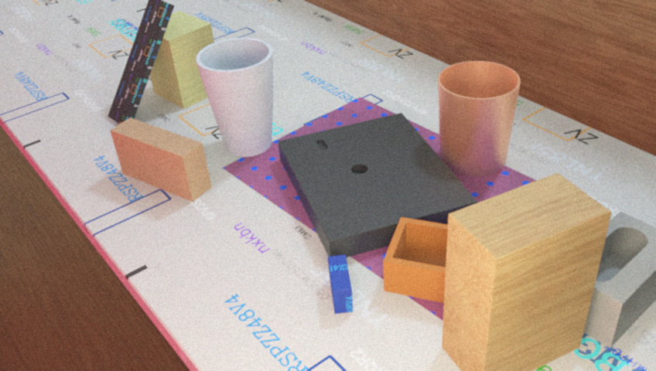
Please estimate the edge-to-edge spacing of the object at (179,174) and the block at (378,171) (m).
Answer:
0.097
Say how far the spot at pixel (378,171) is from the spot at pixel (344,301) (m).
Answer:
0.205
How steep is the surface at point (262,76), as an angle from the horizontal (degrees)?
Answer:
85
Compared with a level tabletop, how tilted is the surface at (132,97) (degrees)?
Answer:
54
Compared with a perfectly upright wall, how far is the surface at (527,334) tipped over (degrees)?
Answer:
0
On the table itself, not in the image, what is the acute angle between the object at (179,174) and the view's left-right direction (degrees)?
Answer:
34
